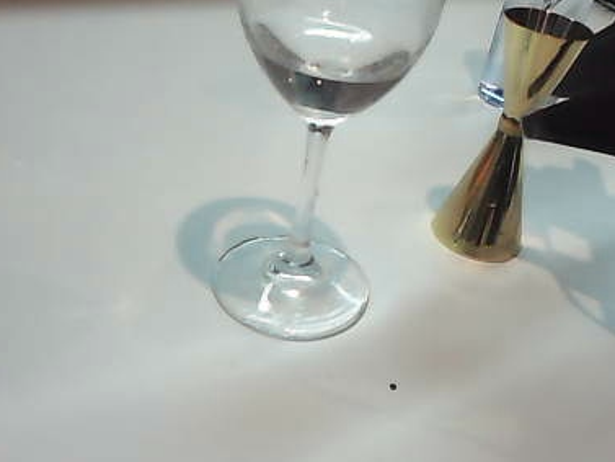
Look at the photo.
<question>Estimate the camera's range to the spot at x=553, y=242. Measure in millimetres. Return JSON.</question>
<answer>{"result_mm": 415}</answer>
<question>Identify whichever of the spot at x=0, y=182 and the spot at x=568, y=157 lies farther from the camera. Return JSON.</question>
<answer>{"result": "spot at x=568, y=157"}</answer>
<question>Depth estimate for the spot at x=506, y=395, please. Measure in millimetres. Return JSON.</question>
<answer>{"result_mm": 310}</answer>
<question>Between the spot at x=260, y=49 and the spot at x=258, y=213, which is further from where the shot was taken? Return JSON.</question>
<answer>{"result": "spot at x=258, y=213"}</answer>
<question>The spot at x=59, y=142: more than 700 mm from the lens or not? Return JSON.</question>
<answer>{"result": false}</answer>
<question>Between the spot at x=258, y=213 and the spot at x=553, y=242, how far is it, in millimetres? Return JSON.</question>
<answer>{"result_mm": 169}</answer>
